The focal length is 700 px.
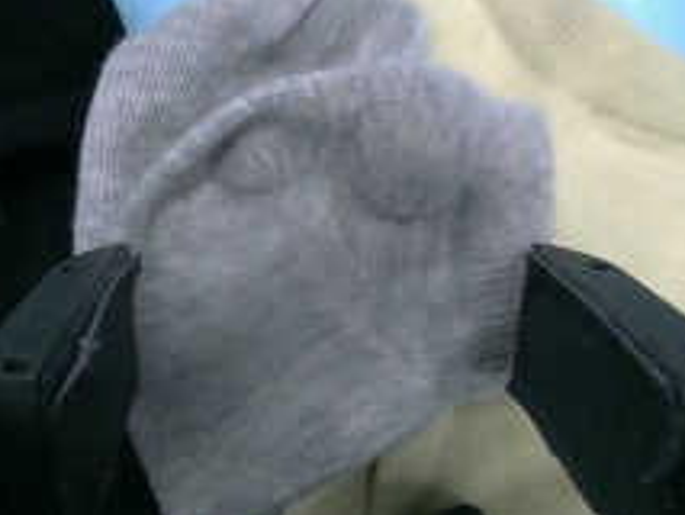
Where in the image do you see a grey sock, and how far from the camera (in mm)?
(303, 236), 90 mm

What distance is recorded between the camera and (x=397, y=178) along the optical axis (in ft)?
0.29

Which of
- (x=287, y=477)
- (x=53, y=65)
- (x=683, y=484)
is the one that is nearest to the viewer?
(x=683, y=484)

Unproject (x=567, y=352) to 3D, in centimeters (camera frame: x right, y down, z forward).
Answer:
(2.7, 1.1, 8.7)

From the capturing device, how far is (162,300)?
8.8 cm

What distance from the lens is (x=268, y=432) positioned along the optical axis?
0.09 m

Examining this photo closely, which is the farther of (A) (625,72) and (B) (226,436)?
(A) (625,72)

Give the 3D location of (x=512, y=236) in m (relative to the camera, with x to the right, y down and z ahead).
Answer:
(0.022, -0.003, 0.093)

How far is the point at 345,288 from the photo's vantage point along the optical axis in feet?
0.30

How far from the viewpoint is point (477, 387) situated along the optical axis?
0.10m

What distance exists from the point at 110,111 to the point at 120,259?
0.02 metres

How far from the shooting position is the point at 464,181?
0.09m

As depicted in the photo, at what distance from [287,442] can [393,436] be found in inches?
0.56

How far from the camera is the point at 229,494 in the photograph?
0.09 metres

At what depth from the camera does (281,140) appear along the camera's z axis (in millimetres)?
86

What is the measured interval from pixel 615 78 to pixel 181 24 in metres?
0.10

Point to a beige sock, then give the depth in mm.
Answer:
(641, 168), 151 mm

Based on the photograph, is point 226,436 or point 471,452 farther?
point 471,452
